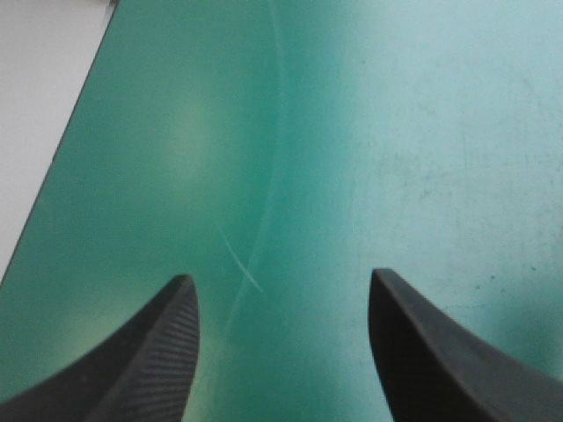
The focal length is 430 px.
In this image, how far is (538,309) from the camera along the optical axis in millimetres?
298

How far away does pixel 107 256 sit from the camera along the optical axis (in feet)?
1.12

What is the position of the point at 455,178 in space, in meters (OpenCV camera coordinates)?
(0.139, -0.009, 0.343)

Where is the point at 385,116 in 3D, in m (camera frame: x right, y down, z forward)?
(0.092, -0.062, 0.372)

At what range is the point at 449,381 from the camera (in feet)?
0.23

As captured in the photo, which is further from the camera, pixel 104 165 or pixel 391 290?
pixel 104 165

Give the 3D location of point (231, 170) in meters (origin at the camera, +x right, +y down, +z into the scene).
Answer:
(-0.039, -0.015, 0.364)

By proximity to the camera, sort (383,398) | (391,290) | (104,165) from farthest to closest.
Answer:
(104,165)
(383,398)
(391,290)

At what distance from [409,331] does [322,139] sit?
11.40 inches

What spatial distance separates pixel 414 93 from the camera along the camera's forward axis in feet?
1.24

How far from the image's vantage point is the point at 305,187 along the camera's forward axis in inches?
13.83

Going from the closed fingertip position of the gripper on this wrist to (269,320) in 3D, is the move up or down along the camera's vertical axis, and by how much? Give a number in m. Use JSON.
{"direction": "down", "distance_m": 0.062}

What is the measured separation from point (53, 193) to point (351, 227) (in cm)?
25.0

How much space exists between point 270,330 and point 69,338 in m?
0.15

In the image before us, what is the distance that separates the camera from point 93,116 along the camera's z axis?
40.1 cm

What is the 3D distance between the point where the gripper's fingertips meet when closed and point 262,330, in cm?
20.1

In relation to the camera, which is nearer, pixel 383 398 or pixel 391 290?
pixel 391 290

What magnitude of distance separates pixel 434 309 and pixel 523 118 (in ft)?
1.07

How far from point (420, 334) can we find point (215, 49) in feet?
1.26

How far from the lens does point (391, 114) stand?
372 mm

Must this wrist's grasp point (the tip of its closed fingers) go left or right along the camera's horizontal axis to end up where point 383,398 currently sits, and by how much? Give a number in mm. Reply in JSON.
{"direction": "right", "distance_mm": 67}

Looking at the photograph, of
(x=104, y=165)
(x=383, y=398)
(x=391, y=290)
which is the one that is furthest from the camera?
(x=104, y=165)

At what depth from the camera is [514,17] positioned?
15.91 inches

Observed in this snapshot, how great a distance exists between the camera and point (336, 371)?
29.3 cm

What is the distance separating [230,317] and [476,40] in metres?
0.32

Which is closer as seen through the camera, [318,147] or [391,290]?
[391,290]

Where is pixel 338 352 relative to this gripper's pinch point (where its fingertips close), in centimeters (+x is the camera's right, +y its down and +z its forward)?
(3.9, 8.0, 17.8)
